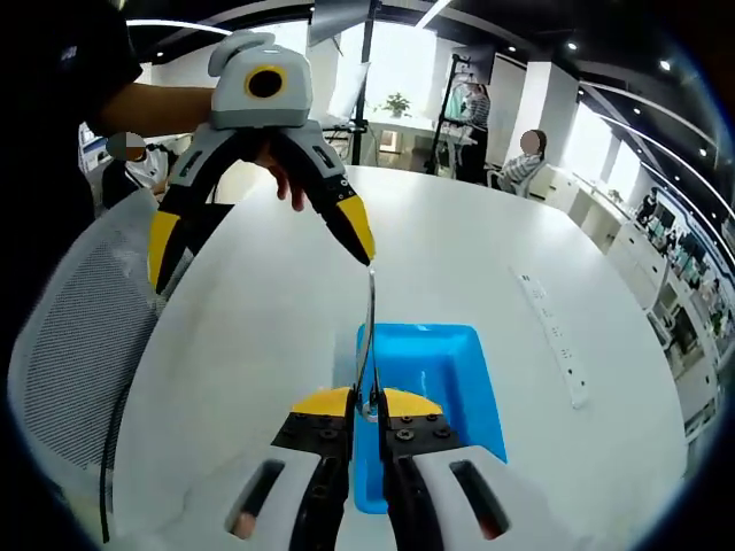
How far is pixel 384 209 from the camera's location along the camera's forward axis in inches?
19.88

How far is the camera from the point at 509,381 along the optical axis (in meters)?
0.242

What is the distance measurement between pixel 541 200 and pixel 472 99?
2.569 metres

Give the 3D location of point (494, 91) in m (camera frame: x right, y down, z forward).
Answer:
(2.007, -3.041, 2.605)

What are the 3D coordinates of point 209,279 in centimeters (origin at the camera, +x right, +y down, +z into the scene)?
(-23.7, -0.2, 30.5)

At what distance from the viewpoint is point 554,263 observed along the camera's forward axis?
1.484 feet

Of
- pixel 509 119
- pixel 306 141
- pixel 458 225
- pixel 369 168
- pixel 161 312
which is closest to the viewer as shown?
pixel 306 141

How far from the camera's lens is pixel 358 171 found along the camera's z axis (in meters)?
0.671

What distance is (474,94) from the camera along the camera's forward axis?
4.834 feet

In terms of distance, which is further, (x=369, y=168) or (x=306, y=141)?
(x=369, y=168)

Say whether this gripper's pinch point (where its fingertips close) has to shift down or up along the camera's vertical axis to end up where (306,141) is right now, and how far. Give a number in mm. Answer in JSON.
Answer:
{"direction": "up", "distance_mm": 170}

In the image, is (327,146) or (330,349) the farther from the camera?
(330,349)

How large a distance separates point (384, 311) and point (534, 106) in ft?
14.337

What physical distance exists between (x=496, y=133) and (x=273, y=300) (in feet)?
14.404

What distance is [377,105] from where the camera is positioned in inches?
97.09

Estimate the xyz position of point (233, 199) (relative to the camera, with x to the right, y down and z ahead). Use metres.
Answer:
(-1.324, -0.798, 2.016)

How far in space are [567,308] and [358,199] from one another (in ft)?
1.443

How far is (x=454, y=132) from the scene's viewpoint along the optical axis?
177.3 cm

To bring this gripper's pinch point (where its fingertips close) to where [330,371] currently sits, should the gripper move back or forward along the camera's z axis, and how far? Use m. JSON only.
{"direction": "forward", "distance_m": 0.113}

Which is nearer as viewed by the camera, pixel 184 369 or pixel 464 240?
pixel 184 369

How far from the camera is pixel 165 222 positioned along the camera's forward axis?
105 mm

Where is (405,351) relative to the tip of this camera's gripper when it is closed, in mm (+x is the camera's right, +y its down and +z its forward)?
(35, 14, 124)

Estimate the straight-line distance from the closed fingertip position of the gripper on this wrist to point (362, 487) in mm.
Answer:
82

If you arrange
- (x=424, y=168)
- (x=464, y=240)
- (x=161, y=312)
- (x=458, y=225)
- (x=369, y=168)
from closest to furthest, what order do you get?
1. (x=161, y=312)
2. (x=464, y=240)
3. (x=458, y=225)
4. (x=369, y=168)
5. (x=424, y=168)

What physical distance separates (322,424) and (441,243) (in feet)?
1.338

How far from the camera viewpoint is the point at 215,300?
0.281 metres

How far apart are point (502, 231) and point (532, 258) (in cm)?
10.5
